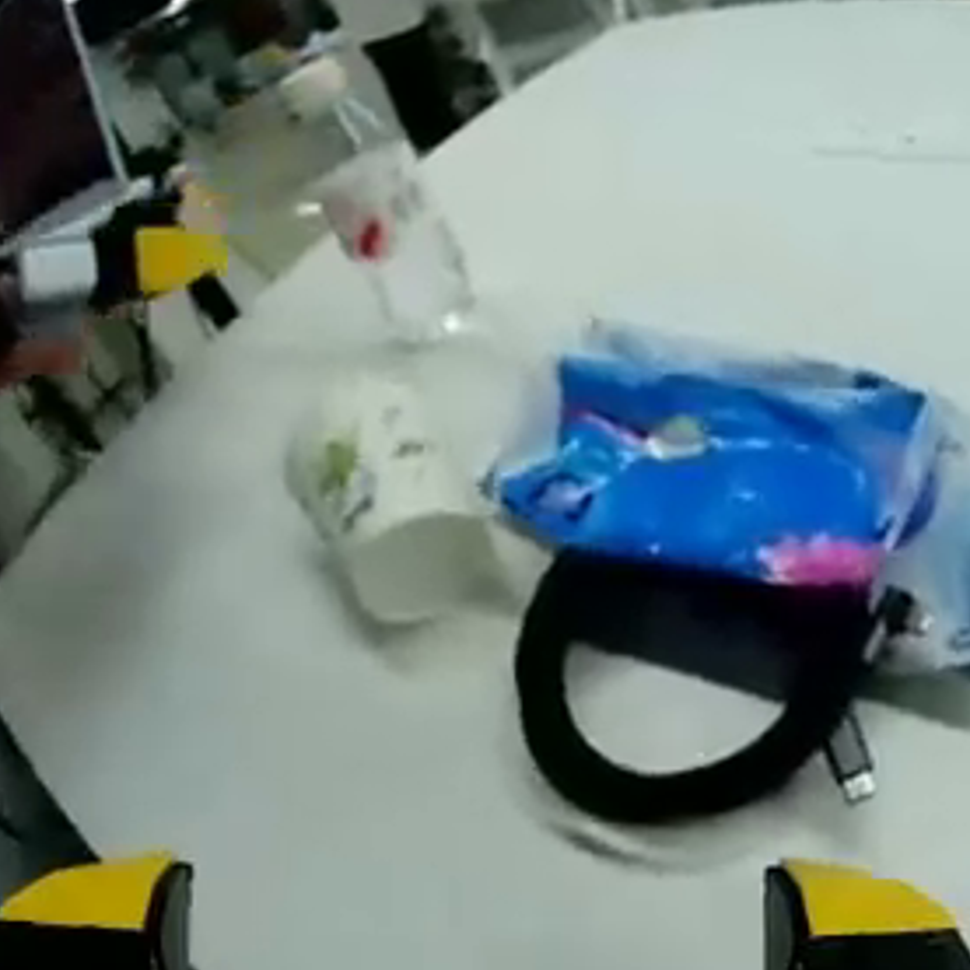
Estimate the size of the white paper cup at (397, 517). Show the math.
Physical span: about 9.8 cm
Endpoints: (326, 399), (451, 606)
Span in the image = sqrt((451 - 326)^2 + (606 - 399)^2) = 242 px
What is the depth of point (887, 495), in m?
0.187
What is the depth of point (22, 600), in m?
0.459
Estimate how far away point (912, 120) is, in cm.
42.2
